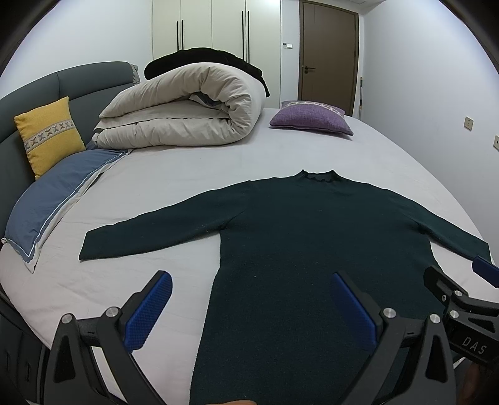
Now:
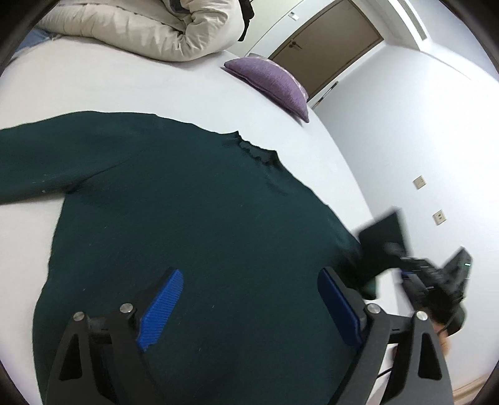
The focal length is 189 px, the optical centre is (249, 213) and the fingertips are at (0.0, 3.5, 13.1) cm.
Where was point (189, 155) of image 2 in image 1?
[279, 195]
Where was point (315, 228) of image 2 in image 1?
[378, 207]
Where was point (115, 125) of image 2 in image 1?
[229, 193]
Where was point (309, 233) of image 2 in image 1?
[373, 212]
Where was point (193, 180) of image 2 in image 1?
[287, 207]
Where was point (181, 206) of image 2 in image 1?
[284, 222]
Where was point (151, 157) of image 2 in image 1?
[259, 203]
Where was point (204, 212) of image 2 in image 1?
[298, 221]
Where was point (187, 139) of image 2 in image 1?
[274, 187]
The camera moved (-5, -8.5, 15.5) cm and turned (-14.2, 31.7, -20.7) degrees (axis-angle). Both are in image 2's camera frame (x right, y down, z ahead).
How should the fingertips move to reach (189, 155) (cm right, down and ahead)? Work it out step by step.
Match in image 1: (279, 195)
Lens distortion: too large to triangulate
Depth ≈ 25.2 cm
Right of the camera ≈ -8.6 cm
Down from the camera ≈ -8.3 cm
From the fingertips = (right, down, depth) − fingertips = (-8.6, -8.3, 25.2) − (0.0, 3.5, 13.1) = (-8.6, -11.8, 12.1) cm
Between the fingers? no
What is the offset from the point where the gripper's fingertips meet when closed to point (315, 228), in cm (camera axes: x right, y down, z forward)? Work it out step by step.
Match in image 1: (378, 207)
Lens distortion: too large to triangulate
Depth ≈ 35.6 cm
Right of the camera ≈ 13.0 cm
Down from the camera ≈ 2.9 cm
From the fingertips = (right, down, depth) − fingertips = (13.0, 2.9, 35.6) − (0.0, 3.5, 13.1) = (13.0, -0.6, 22.5) cm
Between the fingers? no
